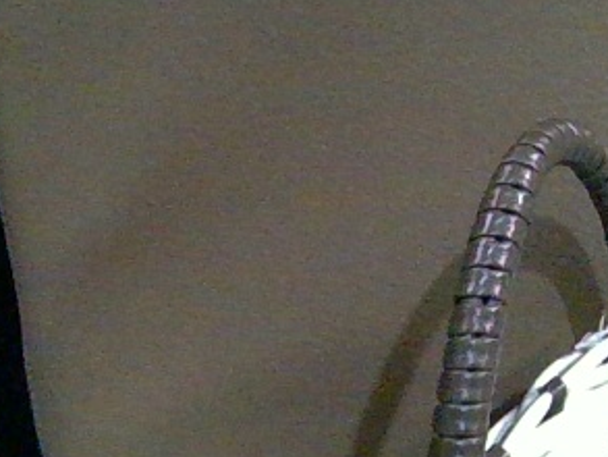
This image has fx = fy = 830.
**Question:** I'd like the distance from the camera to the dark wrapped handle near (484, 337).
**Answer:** about 0.173 meters

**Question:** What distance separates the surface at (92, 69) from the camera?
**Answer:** about 0.251 meters

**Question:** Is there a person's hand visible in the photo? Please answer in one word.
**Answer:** No

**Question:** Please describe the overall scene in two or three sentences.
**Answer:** A dark, glossy, arched object wrapped in bands rises on the right side against a plain brownish-grey surface, on which it casts a curved shadow. A bright white object with dark gaps, which appears to be woven, is partly visible in the lower right corner. A narrow black area runs along the lower left edge.

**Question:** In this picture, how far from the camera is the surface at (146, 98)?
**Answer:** about 0.257 meters

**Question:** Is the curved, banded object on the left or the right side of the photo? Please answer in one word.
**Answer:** Right

